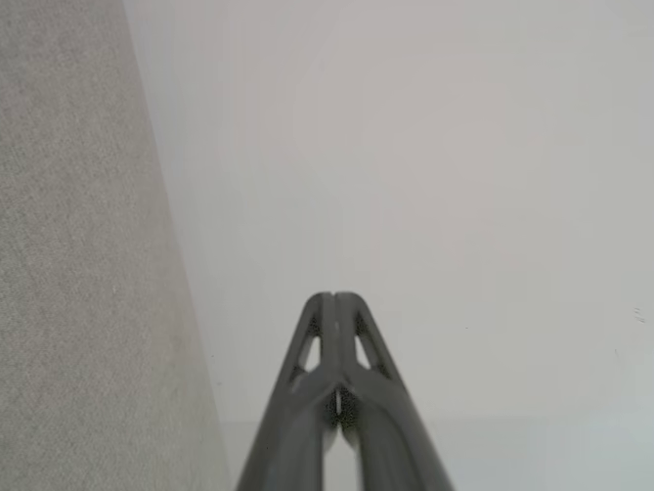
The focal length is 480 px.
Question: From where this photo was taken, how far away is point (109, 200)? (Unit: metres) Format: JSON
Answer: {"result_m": 0.306}

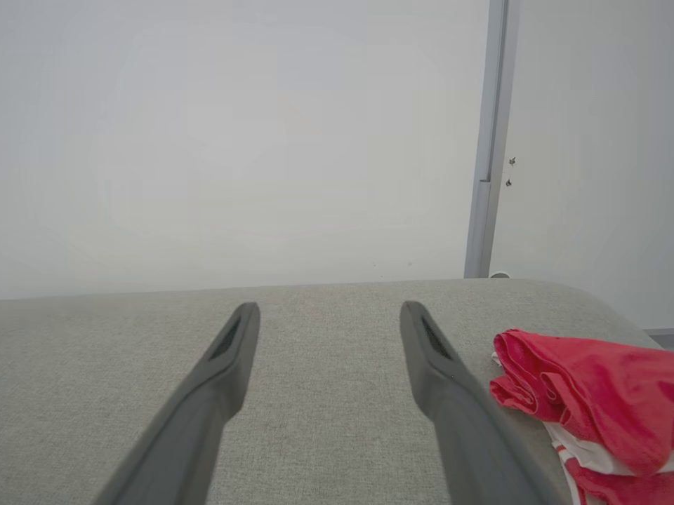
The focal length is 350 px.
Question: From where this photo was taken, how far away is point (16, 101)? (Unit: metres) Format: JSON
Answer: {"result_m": 0.519}

